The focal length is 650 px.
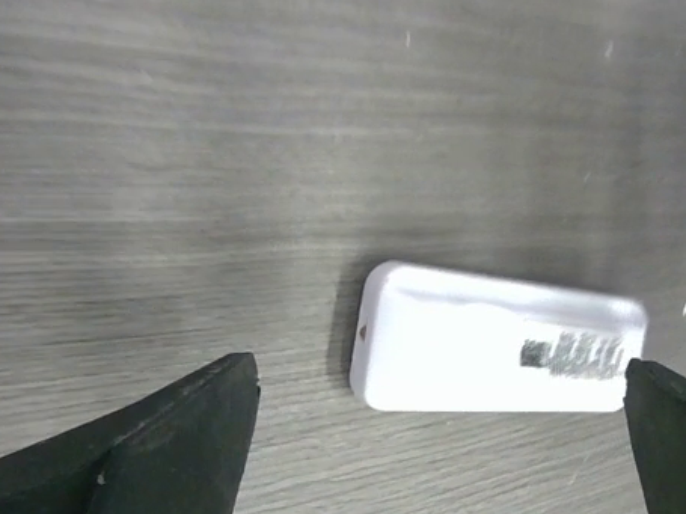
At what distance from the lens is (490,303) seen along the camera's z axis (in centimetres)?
22.2

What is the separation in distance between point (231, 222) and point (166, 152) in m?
0.026

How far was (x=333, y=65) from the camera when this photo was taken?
0.693 feet

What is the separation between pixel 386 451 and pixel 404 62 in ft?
0.447

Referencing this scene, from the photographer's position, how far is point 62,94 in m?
0.182

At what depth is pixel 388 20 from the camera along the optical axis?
0.217 metres

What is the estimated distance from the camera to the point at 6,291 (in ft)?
0.594

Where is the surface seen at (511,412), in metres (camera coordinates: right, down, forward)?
(0.069, 0.063, 0.256)

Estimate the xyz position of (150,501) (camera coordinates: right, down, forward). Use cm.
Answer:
(-2.8, 3.7, 10.1)

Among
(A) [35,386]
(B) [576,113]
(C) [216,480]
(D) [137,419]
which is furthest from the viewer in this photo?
(B) [576,113]

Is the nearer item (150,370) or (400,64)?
(150,370)

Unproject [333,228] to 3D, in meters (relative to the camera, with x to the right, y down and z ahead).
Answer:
(-0.002, -0.009, 0.216)

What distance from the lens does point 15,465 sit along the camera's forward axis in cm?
9.0

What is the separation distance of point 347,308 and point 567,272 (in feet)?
0.330

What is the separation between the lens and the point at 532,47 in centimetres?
24.3

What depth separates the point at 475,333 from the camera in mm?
220

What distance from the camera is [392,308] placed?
209 millimetres

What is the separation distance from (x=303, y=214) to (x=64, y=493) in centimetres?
13.9

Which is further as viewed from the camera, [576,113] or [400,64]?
[576,113]

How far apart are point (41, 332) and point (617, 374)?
0.667 ft

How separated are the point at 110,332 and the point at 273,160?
0.068 m

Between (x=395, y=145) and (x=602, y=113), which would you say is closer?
(x=395, y=145)

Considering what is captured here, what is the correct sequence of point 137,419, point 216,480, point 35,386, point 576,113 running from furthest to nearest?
point 576,113, point 35,386, point 216,480, point 137,419
